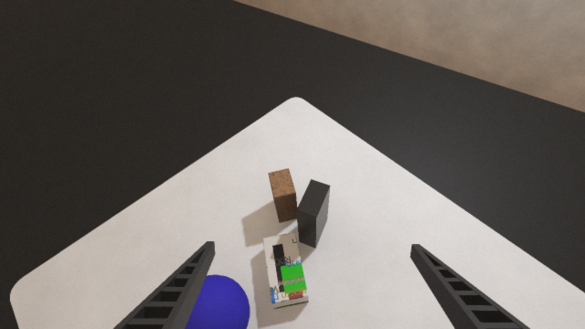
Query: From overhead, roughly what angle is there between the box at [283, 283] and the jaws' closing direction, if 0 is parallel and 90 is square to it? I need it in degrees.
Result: 79
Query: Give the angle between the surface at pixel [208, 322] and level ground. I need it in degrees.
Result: 23
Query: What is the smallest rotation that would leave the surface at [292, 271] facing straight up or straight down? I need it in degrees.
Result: 0
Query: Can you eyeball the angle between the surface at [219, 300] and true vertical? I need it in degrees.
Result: 64
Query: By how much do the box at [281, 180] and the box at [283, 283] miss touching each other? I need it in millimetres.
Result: 26
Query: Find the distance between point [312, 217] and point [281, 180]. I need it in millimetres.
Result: 60
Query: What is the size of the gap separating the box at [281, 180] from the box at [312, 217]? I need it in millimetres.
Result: 12
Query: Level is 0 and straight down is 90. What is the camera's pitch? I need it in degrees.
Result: 54
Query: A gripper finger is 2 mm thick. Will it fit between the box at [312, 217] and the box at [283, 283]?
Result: yes
